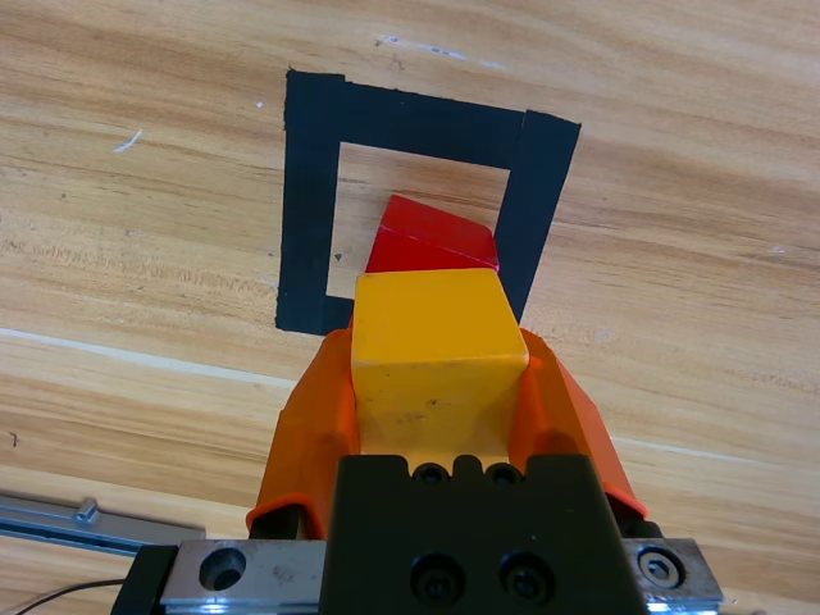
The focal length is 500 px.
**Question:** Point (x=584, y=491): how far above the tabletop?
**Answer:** around 5 inches

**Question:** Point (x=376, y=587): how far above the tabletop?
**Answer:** around 6 inches

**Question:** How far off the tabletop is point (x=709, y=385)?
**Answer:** around 0 inches

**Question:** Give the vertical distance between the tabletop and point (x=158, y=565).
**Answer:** around 5 inches

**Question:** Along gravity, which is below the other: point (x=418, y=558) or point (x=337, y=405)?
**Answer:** point (x=337, y=405)

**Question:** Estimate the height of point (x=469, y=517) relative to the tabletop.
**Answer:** around 5 inches

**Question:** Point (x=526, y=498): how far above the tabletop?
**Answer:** around 5 inches

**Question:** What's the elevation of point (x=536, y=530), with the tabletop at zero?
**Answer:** around 5 inches

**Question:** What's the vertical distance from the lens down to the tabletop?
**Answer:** around 7 inches

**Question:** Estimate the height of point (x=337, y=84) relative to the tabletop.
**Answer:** around 0 inches

